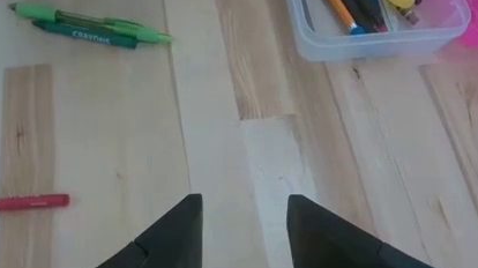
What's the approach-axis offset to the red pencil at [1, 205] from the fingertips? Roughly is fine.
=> Approximately 13 cm.
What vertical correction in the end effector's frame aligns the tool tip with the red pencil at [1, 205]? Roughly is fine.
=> Down: 7 cm.
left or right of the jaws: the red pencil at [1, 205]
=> Left.
